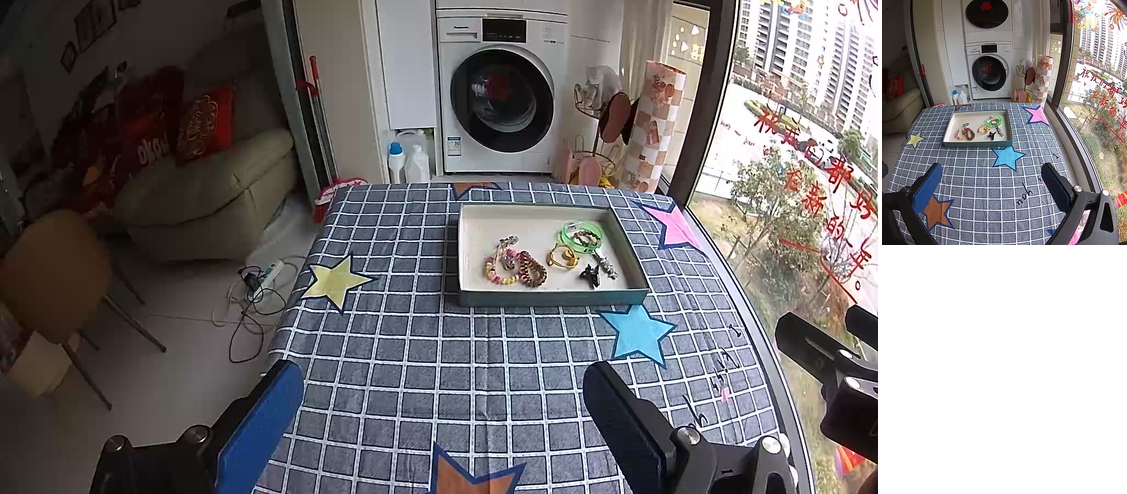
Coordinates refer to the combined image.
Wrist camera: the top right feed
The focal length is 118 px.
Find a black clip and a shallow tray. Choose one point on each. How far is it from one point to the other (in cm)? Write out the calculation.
Black clip: at (991, 135), depth ≈ 50.1 cm
Shallow tray: at (978, 144), depth ≈ 46.7 cm
Gap across the image ≈ 6.3 cm
Depth gap = 50.1 - 46.7 = 3.4 cm
Straight-line distance = √(gap across the image² + depth gap²) = √(6.3² + 3.4²) = 7.2 cm
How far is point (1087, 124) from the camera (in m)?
0.85
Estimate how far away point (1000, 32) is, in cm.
106.1
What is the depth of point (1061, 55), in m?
0.88
